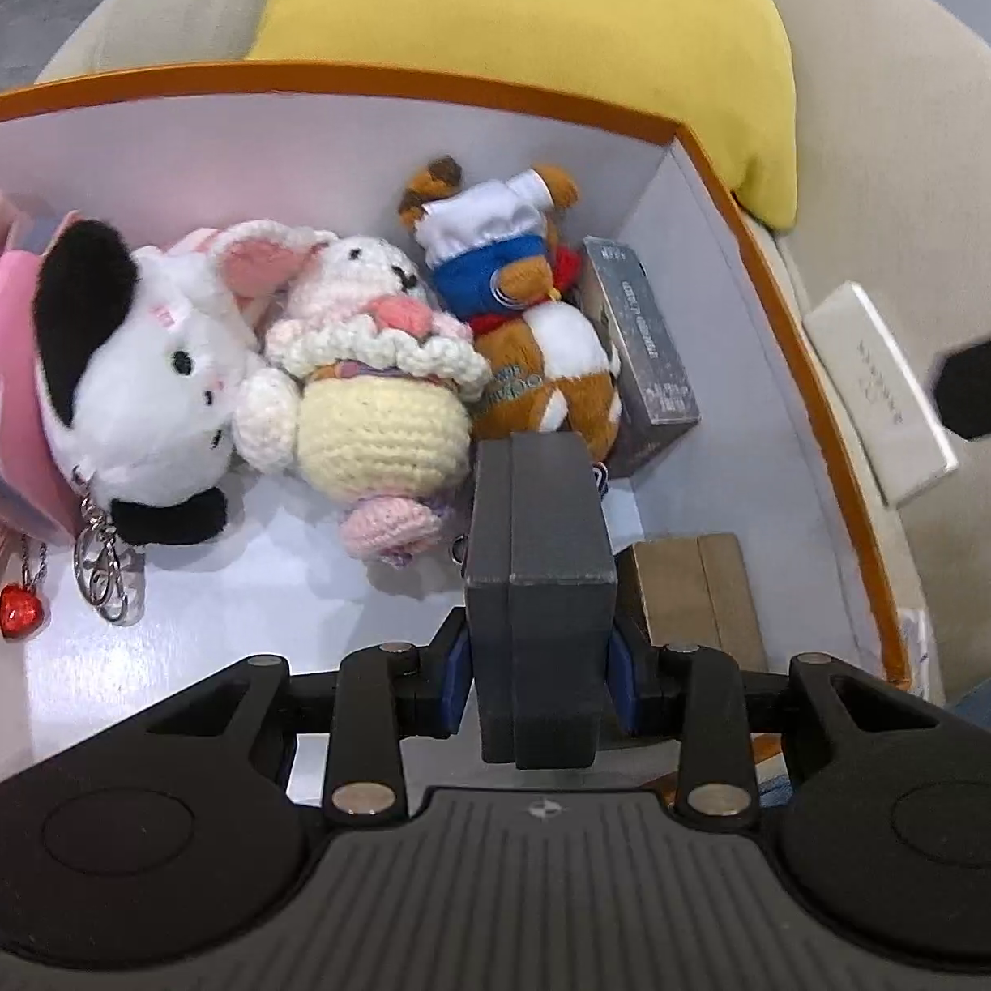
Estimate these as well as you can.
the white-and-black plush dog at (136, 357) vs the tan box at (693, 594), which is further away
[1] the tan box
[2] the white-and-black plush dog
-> 1
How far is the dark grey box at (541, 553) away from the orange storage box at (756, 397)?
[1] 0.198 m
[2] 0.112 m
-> 2
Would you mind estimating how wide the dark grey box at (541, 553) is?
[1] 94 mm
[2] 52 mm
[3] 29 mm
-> 3
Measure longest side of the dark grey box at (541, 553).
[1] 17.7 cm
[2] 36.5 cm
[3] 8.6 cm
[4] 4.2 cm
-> 3
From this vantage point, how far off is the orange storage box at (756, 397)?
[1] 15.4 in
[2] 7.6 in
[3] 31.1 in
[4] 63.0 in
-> 2
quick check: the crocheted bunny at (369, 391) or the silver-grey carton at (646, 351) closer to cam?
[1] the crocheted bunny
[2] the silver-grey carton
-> 1
